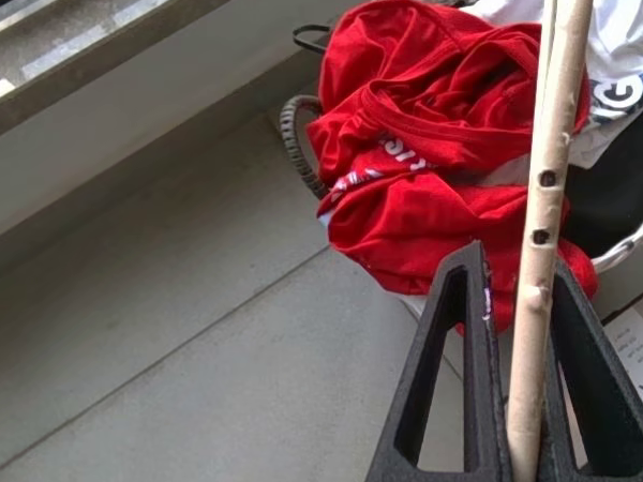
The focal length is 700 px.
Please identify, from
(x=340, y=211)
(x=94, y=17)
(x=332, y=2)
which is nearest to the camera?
(x=340, y=211)

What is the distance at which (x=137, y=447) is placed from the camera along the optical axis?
95.0cm

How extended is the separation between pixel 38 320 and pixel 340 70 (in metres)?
0.60

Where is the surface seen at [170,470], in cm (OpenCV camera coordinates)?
(-19.0, 29.5, 93.0)

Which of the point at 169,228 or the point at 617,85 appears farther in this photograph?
the point at 169,228

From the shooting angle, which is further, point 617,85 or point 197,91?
point 197,91

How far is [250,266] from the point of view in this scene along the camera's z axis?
1.01 metres

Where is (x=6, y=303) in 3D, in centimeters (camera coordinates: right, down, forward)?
(-42.5, 8.9, 104.9)

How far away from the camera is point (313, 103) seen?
2.193 feet

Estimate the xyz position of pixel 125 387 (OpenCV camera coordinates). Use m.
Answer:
(-0.256, 0.196, 0.983)

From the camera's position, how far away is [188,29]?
35.36 inches

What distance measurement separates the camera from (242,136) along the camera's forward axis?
1.09 meters

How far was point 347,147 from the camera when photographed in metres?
0.61

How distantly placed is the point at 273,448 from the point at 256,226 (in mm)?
312

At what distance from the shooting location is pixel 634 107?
63.3 cm

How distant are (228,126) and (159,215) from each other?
0.16 meters

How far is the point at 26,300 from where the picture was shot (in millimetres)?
1047

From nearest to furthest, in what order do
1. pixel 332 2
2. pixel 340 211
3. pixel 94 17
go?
1. pixel 340 211
2. pixel 94 17
3. pixel 332 2

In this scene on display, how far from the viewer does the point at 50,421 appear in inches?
38.70

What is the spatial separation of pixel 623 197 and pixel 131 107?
2.039ft

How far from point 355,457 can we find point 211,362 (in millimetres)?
233

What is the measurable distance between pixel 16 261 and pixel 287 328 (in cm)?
39.3

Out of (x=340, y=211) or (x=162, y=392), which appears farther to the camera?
(x=162, y=392)
